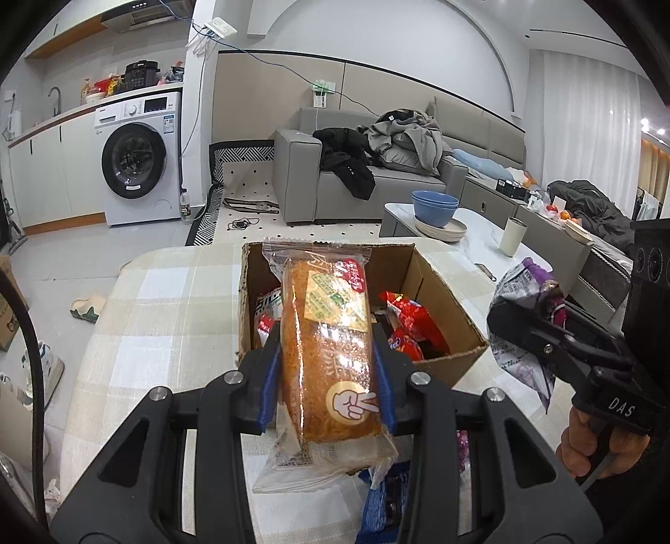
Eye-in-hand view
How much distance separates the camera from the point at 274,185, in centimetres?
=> 258.1 cm.
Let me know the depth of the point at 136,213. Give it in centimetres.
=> 180.4 cm.
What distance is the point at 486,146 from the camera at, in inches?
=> 122.4 in.
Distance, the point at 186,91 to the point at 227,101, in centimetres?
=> 72.6 cm.
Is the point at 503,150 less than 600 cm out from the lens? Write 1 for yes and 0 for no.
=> 1
